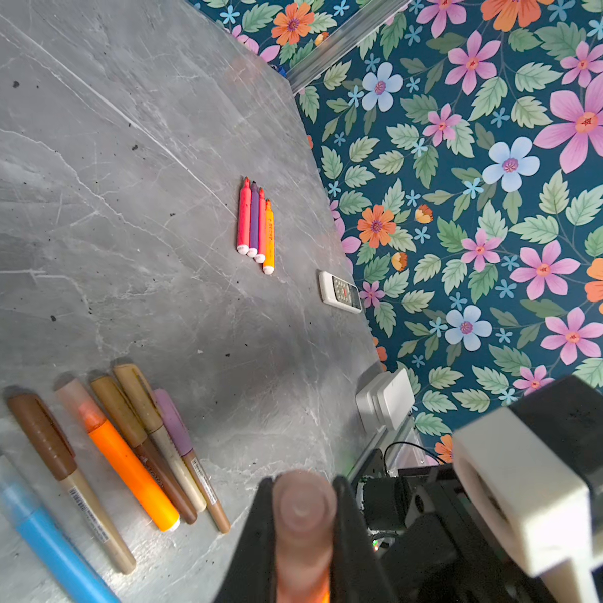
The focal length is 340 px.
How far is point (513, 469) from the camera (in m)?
0.091
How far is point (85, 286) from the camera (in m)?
0.271
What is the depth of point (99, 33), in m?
0.356
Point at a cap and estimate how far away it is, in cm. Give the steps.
Location: (37, 421)
Opposite edges: (19, 394), (70, 473)
Apparent size = sqrt((70 - 19)^2 + (473 - 394)^2) = 94 px
Real size: about 5.8 cm
Distance from the camera = focal length * real size / apparent size = 340 * 5.8 / 94 = 21.0 cm
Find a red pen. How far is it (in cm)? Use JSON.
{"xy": [244, 191], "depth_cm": 47.3}
